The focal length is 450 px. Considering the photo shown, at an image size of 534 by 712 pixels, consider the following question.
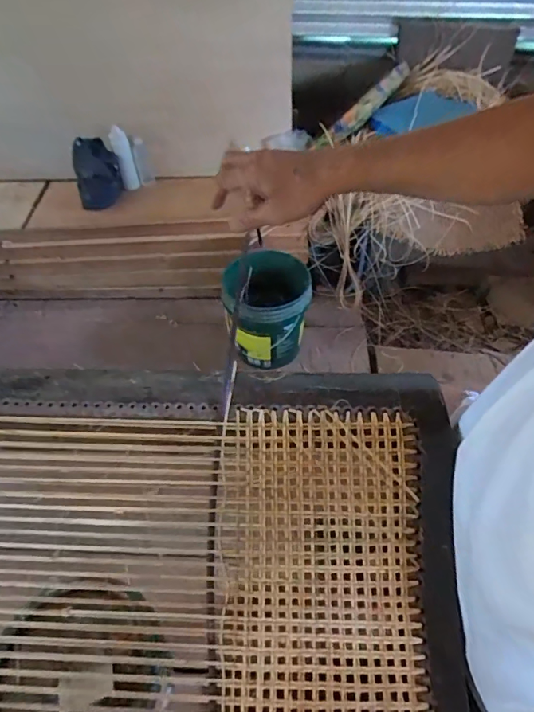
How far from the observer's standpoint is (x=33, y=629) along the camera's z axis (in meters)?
0.437

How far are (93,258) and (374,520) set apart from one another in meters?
1.587

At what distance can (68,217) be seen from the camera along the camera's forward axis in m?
1.691

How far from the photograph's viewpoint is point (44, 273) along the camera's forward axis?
1.759 metres

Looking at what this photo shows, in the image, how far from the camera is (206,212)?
5.320ft

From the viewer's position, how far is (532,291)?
177.9 cm

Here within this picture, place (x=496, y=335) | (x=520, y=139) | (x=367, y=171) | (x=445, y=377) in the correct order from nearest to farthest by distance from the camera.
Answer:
(x=520, y=139) < (x=367, y=171) < (x=445, y=377) < (x=496, y=335)

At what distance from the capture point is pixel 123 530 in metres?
0.453

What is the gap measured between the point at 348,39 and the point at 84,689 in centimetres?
194.9

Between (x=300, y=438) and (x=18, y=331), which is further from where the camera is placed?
(x=18, y=331)

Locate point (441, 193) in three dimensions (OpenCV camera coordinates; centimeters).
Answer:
(16.5, -15.4, 43.0)

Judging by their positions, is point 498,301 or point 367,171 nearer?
point 367,171

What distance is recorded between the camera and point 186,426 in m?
0.468

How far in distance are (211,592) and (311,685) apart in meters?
0.119

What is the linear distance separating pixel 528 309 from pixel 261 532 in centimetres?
167.8

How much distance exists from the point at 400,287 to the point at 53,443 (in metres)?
1.598

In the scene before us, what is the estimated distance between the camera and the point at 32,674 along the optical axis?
0.424m

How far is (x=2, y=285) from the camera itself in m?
1.822

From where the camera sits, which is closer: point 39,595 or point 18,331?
point 39,595

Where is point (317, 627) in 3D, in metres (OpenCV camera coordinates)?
(0.047, 0.254, 0.425)

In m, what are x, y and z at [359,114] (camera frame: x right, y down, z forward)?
(0.291, -0.764, 1.434)

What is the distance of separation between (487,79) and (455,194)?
1500 millimetres

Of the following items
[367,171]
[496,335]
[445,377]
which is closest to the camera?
[367,171]
